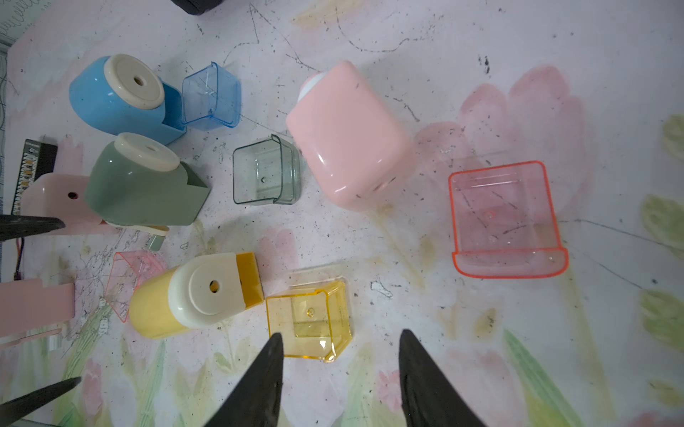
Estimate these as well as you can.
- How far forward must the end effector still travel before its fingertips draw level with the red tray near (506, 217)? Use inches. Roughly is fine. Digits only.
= 3
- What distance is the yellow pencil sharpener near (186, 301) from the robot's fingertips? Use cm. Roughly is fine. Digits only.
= 12
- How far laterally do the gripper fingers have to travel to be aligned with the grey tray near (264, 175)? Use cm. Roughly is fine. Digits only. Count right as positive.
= -8
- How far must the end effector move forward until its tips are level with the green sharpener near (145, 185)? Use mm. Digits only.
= 134
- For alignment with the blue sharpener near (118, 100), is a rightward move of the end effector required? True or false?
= False.
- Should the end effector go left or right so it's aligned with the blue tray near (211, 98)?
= left
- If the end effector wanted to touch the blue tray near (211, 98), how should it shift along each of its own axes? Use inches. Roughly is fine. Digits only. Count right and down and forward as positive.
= [-5, -3, 8]
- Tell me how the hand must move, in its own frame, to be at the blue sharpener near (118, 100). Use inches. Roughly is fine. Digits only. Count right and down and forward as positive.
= [-8, -3, 7]
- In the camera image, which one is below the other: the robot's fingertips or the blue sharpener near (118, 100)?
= The robot's fingertips.
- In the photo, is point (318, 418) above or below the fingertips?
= Below.
